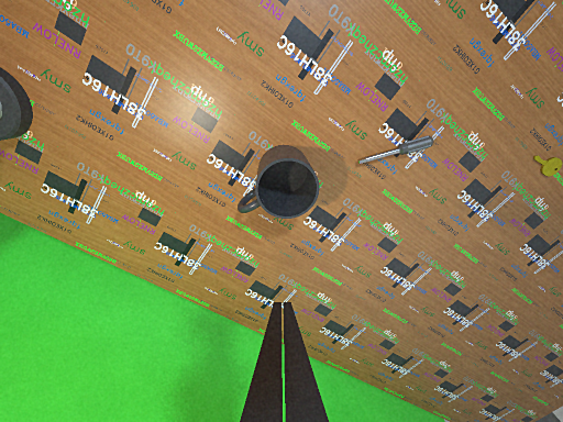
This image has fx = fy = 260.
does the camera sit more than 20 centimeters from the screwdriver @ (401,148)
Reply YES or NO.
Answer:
YES
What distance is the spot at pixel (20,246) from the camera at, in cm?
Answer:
46.9 centimeters
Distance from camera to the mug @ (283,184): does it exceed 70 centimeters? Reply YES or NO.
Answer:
NO
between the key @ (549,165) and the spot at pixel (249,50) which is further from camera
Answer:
the key @ (549,165)
